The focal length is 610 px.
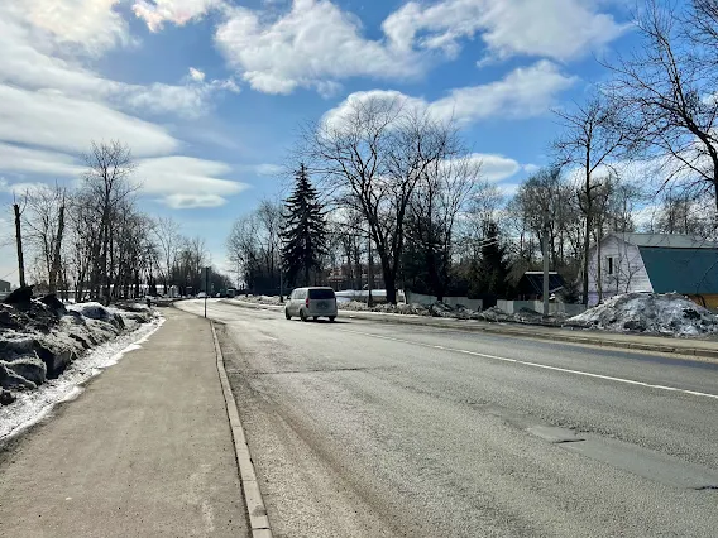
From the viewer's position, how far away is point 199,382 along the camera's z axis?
11205 millimetres

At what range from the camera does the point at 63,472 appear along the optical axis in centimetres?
565

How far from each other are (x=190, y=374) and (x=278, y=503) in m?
7.77

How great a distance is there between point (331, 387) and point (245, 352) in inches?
286

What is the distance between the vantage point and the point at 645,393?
9.53 m

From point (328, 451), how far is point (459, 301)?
141 ft

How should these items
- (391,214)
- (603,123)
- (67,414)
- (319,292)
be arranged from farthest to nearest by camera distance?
1. (391,214)
2. (319,292)
3. (603,123)
4. (67,414)

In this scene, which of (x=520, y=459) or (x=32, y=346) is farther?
(x=32, y=346)

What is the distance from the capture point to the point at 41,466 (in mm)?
5858

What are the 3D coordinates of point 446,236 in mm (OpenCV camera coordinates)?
(7082, -2598, 48831)

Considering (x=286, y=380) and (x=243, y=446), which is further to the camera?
(x=286, y=380)

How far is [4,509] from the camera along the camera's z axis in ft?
15.5

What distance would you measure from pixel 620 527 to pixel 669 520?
0.41 metres

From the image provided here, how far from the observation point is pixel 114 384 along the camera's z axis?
10.8 meters

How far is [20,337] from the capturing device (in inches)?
434

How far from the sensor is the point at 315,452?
257 inches

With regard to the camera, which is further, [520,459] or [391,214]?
[391,214]

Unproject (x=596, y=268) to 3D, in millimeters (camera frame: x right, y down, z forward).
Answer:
(22096, -63, 56236)

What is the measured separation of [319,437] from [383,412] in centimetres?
151

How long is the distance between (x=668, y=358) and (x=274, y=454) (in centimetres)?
1214

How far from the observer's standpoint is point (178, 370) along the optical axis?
1282 centimetres

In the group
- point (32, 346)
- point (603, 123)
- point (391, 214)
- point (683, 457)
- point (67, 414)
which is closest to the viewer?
point (683, 457)

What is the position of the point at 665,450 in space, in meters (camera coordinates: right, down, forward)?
(3.16, 1.87, 6.20)
